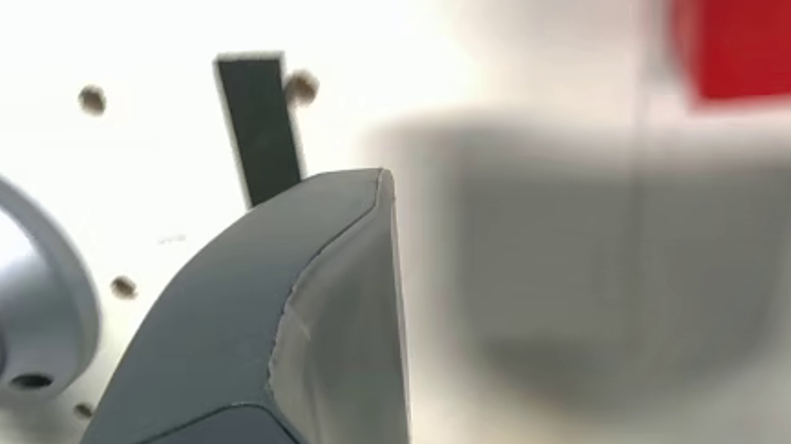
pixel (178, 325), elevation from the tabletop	0.114 m
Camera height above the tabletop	0.178 m
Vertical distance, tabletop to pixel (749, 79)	0.040 m
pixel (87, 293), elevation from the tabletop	0.000 m
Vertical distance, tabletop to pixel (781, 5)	0.039 m
